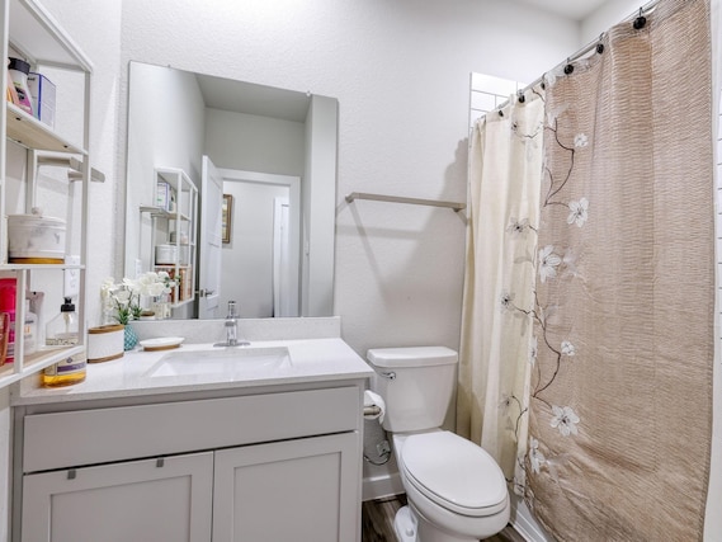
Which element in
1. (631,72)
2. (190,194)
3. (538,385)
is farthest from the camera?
(190,194)

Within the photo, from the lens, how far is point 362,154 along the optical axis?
67.8 inches

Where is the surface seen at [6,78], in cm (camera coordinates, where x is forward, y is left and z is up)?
(73, 70, 38)

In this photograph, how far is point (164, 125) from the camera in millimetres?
1484

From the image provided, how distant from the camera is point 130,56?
4.76ft

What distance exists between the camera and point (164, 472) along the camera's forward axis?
0.99 metres

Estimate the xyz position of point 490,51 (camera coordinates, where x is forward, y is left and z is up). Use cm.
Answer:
(192, -71, 120)

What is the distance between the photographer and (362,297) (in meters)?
1.73

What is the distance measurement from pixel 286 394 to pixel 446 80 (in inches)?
67.3

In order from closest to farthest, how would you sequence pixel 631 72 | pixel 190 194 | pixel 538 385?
1. pixel 631 72
2. pixel 538 385
3. pixel 190 194

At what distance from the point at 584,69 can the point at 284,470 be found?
1609 millimetres

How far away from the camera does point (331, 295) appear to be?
168 centimetres

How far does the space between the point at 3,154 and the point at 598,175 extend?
1.46 m

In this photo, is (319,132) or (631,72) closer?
(631,72)

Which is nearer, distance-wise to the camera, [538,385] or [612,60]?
[612,60]

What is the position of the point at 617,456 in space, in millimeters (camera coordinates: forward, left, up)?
(1014, -756, -545)

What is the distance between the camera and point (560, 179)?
1.21m

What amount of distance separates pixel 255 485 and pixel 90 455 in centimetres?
43

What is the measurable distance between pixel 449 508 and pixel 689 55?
141cm

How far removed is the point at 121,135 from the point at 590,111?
1.72 m

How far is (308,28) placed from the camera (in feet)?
5.39

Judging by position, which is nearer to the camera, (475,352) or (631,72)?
(631,72)

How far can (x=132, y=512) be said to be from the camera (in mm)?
977
